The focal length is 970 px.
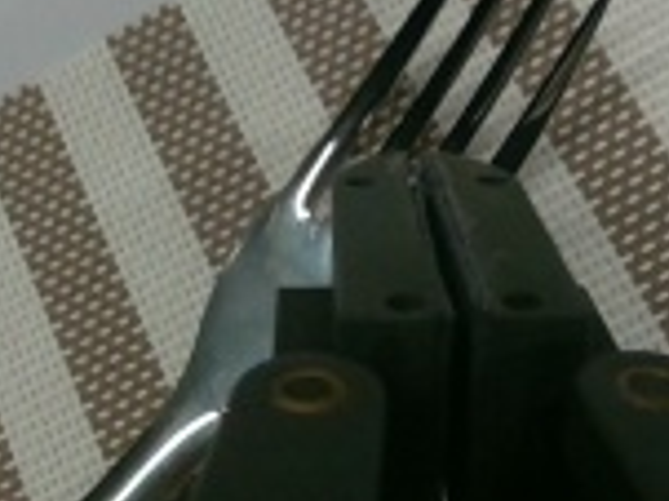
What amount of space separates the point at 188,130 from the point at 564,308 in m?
0.082

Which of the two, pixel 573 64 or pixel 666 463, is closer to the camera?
pixel 666 463

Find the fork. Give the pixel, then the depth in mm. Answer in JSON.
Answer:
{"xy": [445, 68], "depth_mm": 133}

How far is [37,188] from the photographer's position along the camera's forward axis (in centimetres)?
14.4

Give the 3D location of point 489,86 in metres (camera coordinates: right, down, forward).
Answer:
(0.022, -0.023, 0.132)

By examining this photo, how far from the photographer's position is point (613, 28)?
0.438 ft

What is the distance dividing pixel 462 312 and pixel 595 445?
1.6 cm

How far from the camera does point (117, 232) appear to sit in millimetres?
141

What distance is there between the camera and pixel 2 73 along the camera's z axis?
0.489 feet

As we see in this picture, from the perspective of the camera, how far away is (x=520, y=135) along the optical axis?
13.1 cm

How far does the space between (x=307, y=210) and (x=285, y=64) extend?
36 mm

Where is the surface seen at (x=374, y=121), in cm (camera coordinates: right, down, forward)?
(0.6, -1.8, 13.6)

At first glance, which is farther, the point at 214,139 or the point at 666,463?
the point at 214,139

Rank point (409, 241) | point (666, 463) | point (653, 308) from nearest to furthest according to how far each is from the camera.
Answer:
1. point (666, 463)
2. point (409, 241)
3. point (653, 308)

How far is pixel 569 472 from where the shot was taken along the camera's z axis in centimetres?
7.4

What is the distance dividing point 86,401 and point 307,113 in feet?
0.168

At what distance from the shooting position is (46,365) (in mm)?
139

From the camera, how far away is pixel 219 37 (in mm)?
144

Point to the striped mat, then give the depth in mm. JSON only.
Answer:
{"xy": [135, 170], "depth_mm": 142}
